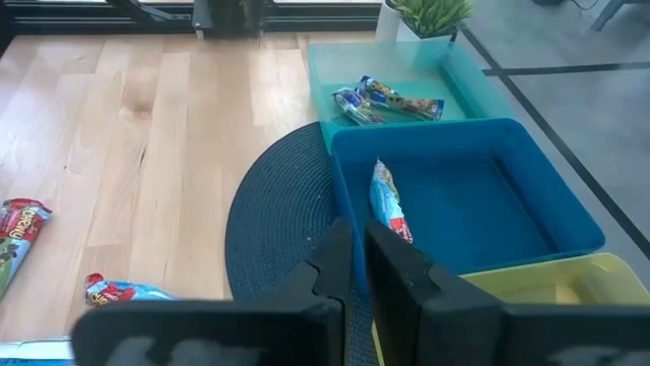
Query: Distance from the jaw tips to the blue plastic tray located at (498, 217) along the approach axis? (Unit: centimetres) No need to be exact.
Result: I'd say 29 cm.
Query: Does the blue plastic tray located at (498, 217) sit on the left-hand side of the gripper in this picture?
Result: No
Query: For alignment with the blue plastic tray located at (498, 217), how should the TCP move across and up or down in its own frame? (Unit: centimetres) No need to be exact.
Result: Move 22 cm to the right and 14 cm down.
